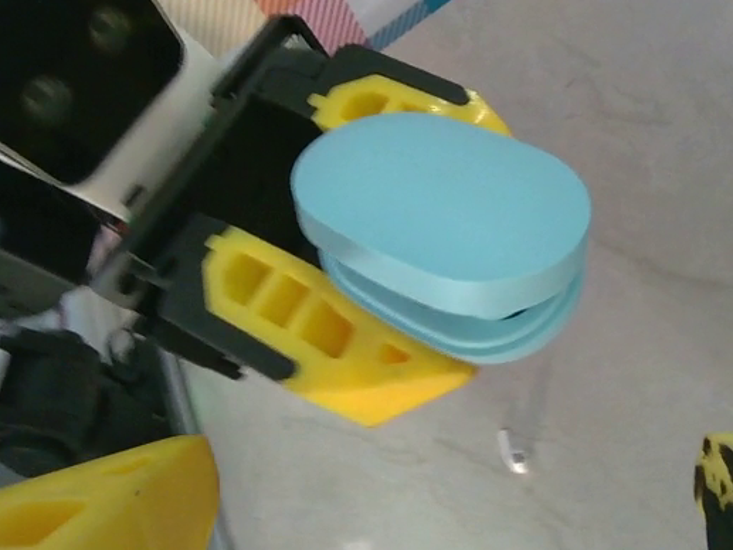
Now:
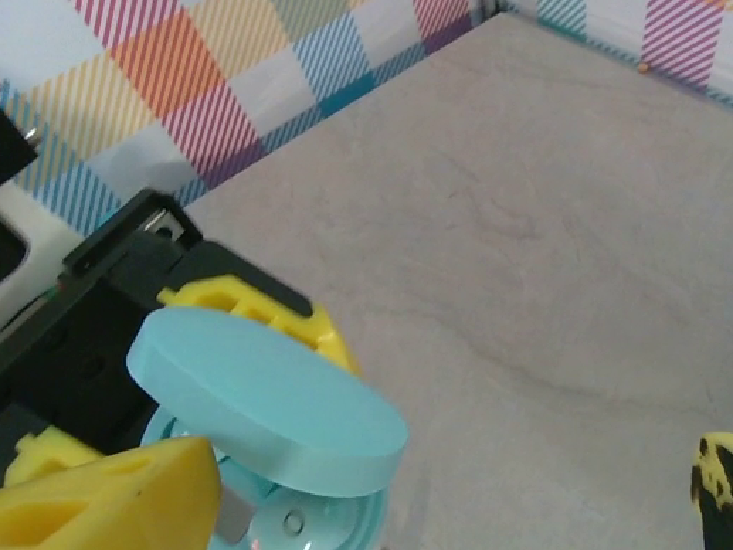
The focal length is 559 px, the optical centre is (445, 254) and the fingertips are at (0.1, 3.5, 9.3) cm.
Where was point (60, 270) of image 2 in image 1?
[211, 98]
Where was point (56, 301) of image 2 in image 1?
[214, 124]
